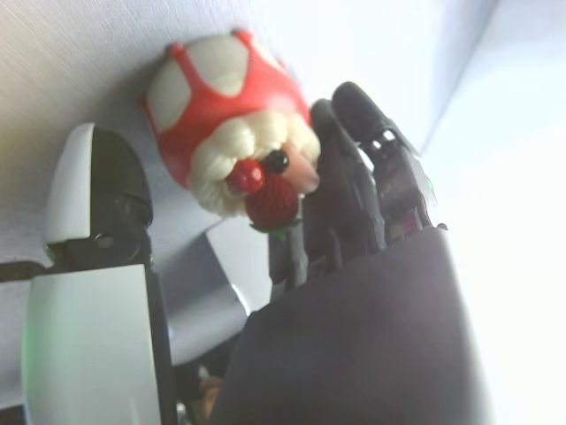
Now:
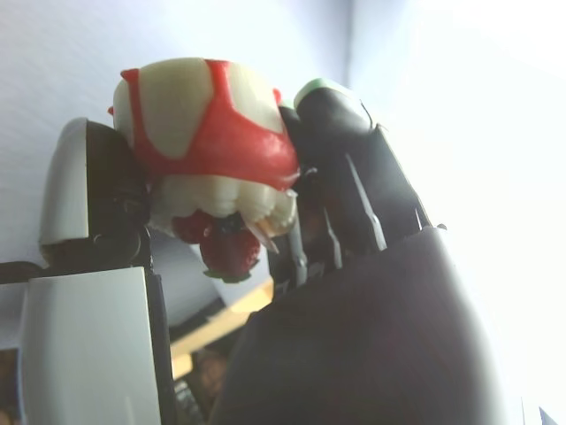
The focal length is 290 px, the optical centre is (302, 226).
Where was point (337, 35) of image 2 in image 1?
[446, 89]
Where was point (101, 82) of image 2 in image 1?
hidden
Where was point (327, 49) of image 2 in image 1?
[431, 103]
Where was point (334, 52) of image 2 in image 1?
[436, 106]
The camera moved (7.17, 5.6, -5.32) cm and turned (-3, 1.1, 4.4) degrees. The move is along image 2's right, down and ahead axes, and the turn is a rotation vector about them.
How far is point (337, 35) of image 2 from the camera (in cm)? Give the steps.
Match in image 1: (446, 89)
Lens distortion: small
Without the rotation = (446, 89) rotated by (3, -1.1, -4.4) degrees = (431, 61)
Disparity in x = 431 - 337 = 94 px
Pixels from centre = 431 - 302 = 129 px
Depth = (focal length · move right - pixels from centre · move ahead) / disparity = (290 · 7.17 - 129 · (-5.32)) / 94 = (2079.3 - (-686.28)) / 94 = 2765.58 / 94 = 29.4 cm
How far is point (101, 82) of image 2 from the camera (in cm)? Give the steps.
Match in image 1: hidden, so can't triangulate
Depth by eye ≈ 19.7 cm
